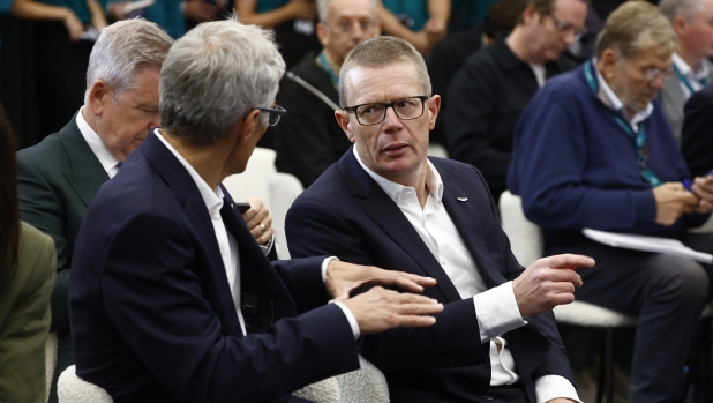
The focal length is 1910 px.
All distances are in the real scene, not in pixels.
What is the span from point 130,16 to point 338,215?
16.4 feet

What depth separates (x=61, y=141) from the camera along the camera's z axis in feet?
17.9

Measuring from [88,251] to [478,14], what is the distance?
29.9ft

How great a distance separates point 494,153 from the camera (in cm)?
958

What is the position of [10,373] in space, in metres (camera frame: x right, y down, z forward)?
(-0.69, 0.34, 3.81)

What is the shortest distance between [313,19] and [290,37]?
0.80ft

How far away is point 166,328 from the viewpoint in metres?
3.74

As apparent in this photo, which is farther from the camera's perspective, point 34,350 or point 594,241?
point 594,241

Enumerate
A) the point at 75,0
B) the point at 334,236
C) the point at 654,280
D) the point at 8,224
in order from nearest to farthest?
the point at 8,224 → the point at 334,236 → the point at 654,280 → the point at 75,0

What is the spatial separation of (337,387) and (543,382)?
2.87ft

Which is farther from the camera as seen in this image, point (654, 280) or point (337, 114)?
point (654, 280)

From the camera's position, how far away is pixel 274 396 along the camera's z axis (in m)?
3.92

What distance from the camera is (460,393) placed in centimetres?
499

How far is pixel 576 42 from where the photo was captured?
37.2 ft

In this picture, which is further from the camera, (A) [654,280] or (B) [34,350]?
(A) [654,280]

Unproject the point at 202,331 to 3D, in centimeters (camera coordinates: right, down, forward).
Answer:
(-31, 26, 379)

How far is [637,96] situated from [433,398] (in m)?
3.35

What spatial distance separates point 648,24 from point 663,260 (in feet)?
3.40

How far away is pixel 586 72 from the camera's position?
26.9ft

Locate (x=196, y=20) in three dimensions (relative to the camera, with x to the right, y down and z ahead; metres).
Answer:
(-0.91, -1.03, 10.85)

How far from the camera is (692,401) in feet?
29.8

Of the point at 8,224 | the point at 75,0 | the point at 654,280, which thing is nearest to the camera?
the point at 8,224

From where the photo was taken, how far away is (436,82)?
1077 centimetres
